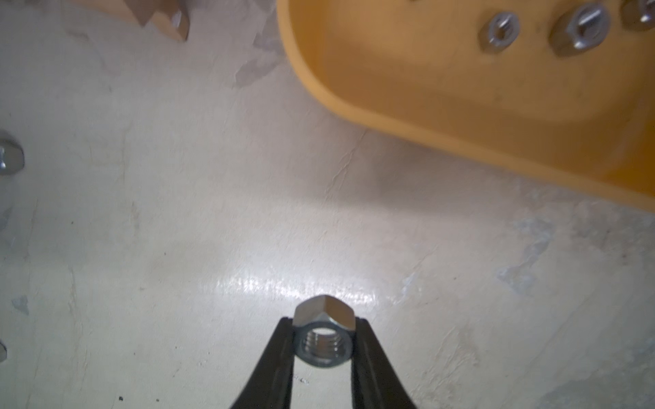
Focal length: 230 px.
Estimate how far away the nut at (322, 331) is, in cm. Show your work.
Physical span ≈ 2.2 cm
Endpoints: (294, 331), (354, 331)
Span in pixels = 354 - 294 = 60 px
Distance = focal length · physical span / span in pixels = 230 · 2.2 / 60 = 8.4 cm
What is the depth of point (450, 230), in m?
0.178
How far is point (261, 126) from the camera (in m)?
0.177
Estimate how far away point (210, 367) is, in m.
0.205
